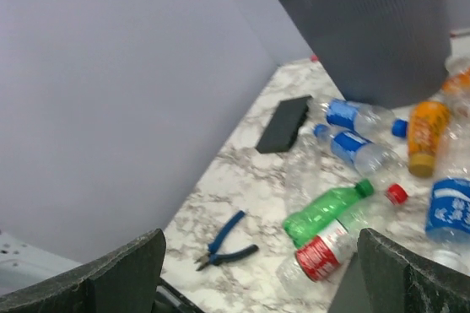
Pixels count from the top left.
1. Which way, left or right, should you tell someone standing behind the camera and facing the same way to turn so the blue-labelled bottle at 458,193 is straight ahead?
Right.
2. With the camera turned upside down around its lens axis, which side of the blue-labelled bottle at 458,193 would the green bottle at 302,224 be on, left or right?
Right.
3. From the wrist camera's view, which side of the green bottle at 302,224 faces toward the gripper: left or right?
Left.
